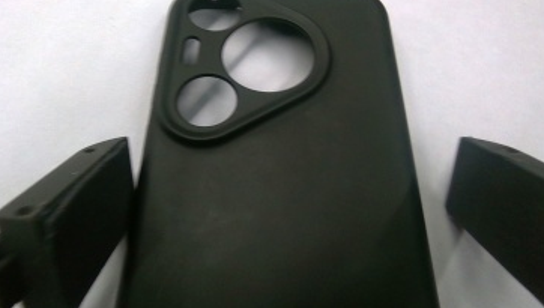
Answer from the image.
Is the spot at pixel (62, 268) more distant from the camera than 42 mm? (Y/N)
Y
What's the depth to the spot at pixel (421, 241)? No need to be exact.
84 mm
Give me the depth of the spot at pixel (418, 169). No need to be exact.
103 mm
